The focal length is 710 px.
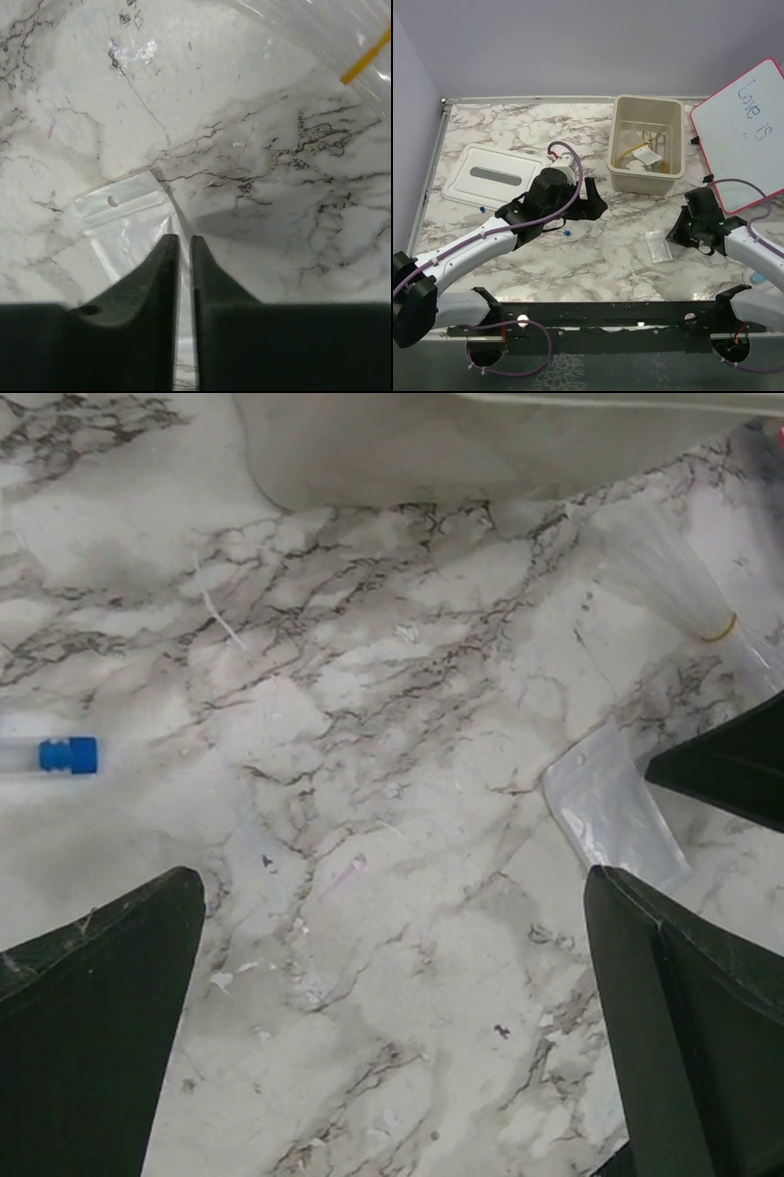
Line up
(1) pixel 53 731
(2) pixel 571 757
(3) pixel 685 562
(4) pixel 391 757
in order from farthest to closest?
(3) pixel 685 562 → (2) pixel 571 757 → (4) pixel 391 757 → (1) pixel 53 731

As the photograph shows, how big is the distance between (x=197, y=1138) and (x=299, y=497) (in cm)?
24.1

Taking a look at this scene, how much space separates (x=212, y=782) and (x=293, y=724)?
0.127 ft

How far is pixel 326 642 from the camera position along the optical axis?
291 mm

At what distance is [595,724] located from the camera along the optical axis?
0.355m

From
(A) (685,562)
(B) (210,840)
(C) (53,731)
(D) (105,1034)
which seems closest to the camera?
(D) (105,1034)

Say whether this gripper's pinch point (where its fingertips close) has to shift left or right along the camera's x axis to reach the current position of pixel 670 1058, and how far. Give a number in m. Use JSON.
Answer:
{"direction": "right", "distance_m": 0.039}

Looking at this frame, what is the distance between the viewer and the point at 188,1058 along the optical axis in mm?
257

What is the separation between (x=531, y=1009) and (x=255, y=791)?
0.542ft

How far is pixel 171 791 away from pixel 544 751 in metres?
0.173

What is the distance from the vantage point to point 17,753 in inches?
9.28

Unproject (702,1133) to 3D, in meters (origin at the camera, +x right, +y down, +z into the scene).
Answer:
(0.040, 0.044, 0.087)

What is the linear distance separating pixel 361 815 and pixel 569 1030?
0.151 metres

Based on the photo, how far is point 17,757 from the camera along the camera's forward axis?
9.27 inches

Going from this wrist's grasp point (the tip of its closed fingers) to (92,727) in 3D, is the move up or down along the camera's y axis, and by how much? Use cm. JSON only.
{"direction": "up", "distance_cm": 4.1}

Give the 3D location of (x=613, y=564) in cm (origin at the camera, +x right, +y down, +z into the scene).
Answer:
(11.7, -11.6, 36.7)

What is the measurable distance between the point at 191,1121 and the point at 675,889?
0.843 feet

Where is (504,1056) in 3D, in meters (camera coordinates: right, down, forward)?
(0.051, 0.123, 0.319)

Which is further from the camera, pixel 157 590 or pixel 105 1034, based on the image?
pixel 157 590

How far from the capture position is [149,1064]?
121 mm

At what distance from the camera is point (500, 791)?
32.7 centimetres

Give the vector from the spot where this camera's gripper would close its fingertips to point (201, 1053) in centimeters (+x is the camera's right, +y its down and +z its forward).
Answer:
(-7.0, 7.7, 11.0)

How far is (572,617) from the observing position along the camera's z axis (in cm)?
35.3

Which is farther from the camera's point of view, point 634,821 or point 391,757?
point 634,821

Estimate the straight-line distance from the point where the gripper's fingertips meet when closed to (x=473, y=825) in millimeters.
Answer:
173

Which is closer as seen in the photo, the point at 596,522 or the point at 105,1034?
the point at 105,1034

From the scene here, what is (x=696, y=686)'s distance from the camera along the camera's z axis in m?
0.393
